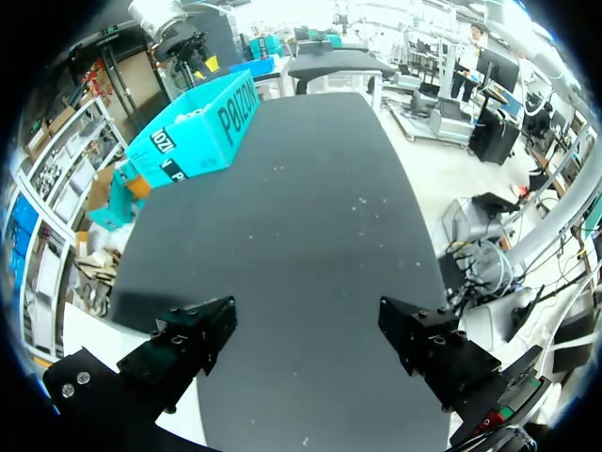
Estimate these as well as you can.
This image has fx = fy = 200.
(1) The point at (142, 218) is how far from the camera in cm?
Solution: 39
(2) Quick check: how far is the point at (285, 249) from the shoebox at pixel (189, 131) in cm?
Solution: 32
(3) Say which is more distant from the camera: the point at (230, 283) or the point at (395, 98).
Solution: point at (395, 98)
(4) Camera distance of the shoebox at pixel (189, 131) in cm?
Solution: 32
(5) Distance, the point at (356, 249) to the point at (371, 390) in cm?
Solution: 20
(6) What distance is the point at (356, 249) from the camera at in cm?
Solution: 29
